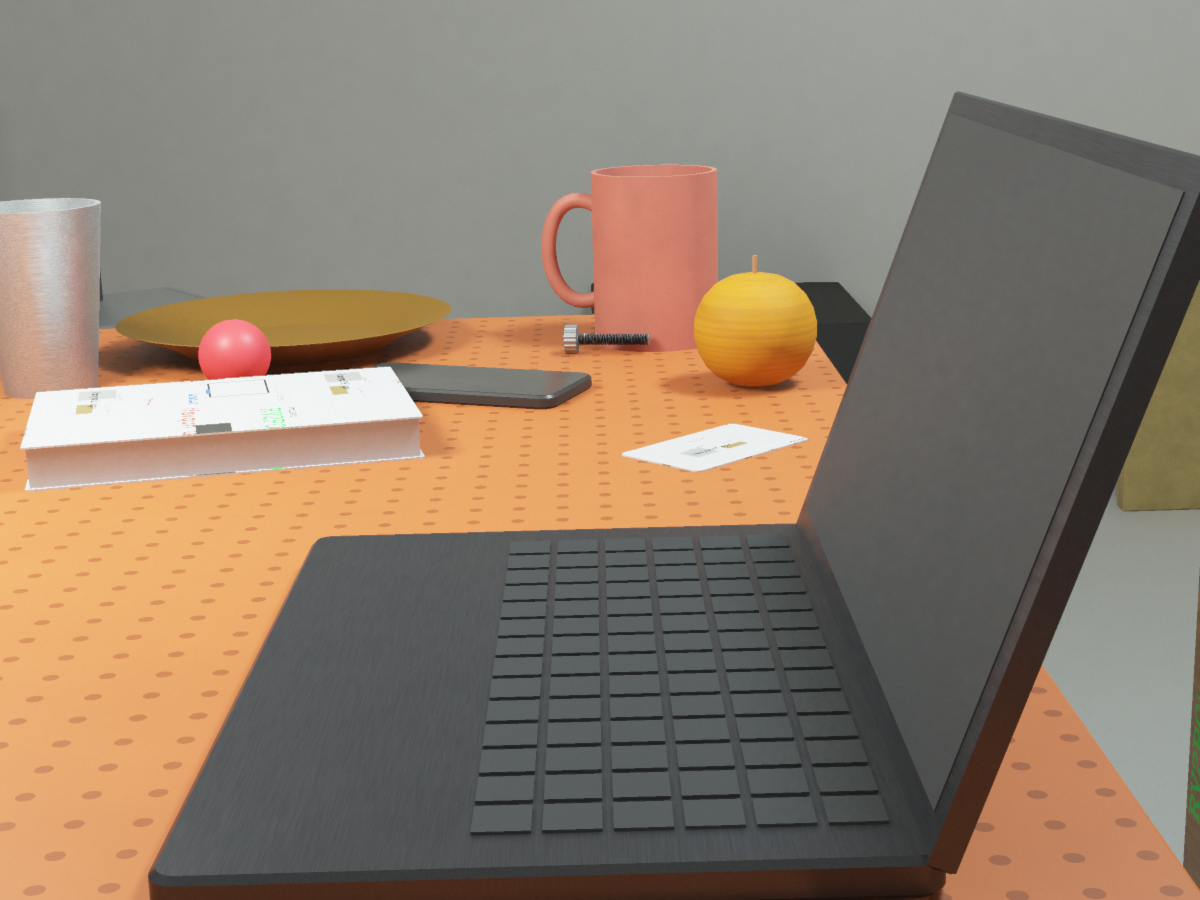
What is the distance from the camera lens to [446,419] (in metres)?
1.011

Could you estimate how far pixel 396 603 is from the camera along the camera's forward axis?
0.669 meters

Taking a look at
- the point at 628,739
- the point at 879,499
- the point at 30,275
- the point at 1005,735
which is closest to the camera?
the point at 1005,735

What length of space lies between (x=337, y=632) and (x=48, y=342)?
51.7cm

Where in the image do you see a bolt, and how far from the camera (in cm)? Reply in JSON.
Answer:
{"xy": [599, 339], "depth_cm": 117.8}

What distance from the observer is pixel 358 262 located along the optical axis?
166.70 inches

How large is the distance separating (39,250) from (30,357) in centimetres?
6.6

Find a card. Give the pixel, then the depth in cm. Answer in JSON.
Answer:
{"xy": [714, 447], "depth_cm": 92.9}

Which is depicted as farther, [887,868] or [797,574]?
[797,574]

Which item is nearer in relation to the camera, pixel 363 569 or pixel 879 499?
pixel 879 499

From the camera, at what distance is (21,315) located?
1.075 meters

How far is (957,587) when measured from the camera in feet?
1.670

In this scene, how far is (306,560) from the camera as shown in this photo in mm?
723

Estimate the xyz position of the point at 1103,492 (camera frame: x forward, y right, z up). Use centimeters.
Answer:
(44.0, 12.2, -1.0)

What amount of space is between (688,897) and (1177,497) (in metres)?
3.720

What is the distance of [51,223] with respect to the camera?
1.062 metres

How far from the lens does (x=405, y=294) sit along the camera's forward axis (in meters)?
1.306

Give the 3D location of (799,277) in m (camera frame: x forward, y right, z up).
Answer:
(4.088, 0.448, 0.387)

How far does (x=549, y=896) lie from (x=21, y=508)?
1.562ft
